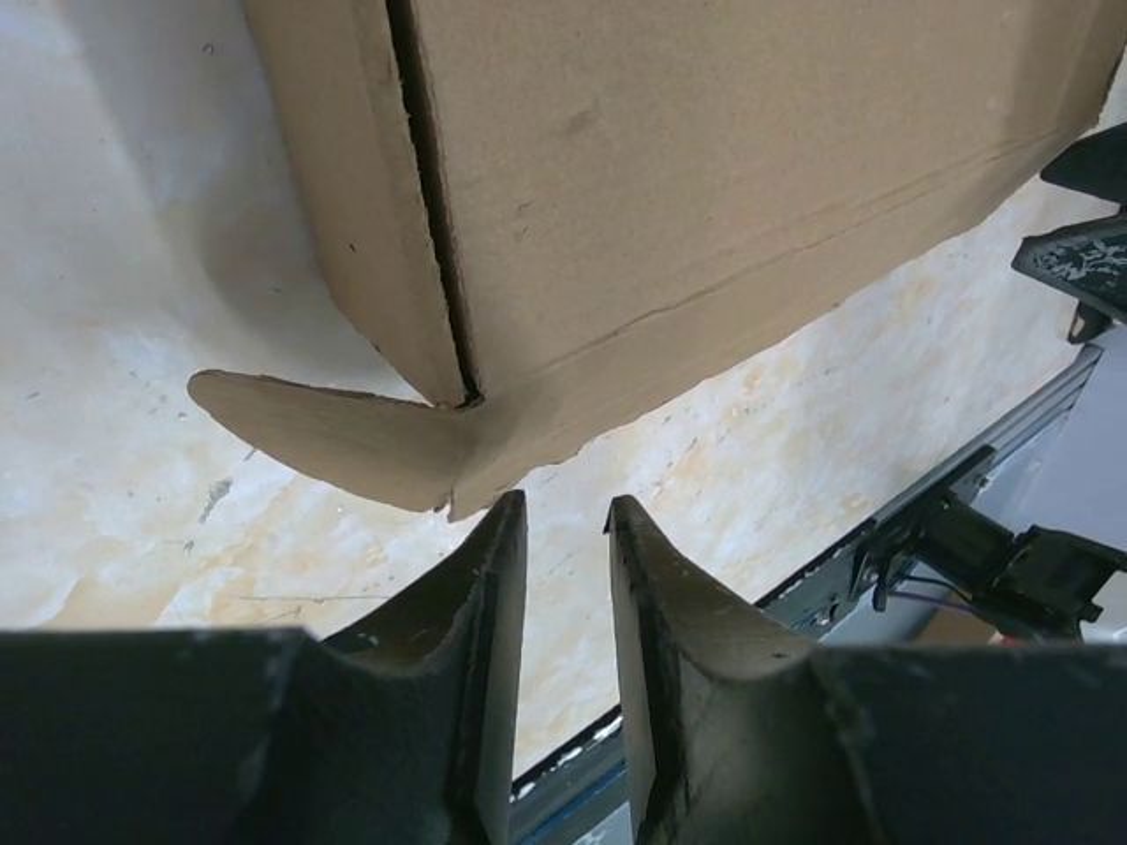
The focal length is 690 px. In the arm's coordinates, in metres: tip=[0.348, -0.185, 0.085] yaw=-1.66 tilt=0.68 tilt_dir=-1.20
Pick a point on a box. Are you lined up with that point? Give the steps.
Box: at (576, 203)
Spot straight below the gripper: (429, 375)
Error right in the picture ≈ 0.004 m
Error up in the picture ≈ 0.065 m
Picture right, in the arm's axes = (cos(yaw), sin(yaw)) = (cos(-1.66), sin(-1.66)) = (-0.089, -0.996)
Picture up, in the arm's axes = (-sin(yaw), cos(yaw)) = (0.996, -0.089)
Move = error right × picture right + error up × picture up = 0.004 × (-0.089, -0.996) + 0.065 × (0.996, -0.089) = (0.064, -0.010) m
Target = tip + move = (0.348, -0.185) + (0.064, -0.010) = (0.412, -0.195) m
Length of the move = √(0.064² + (-0.010)²) = 0.065 m
Lined up (within 0.02 m)? 0.065 ≥ 0.02, so no
